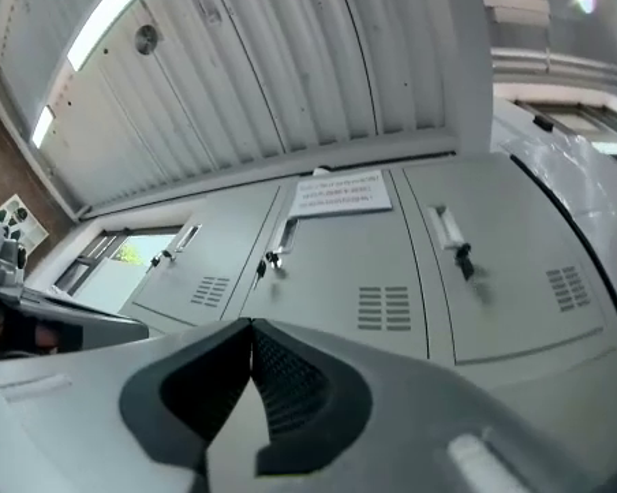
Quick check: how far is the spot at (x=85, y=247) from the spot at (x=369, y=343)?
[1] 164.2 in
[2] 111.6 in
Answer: 1
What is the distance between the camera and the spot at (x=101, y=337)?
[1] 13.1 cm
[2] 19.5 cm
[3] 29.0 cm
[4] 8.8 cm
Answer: 4
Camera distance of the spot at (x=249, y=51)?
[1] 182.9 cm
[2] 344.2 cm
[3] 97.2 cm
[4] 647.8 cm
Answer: 3
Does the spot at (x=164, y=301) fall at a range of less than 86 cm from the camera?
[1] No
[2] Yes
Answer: 2
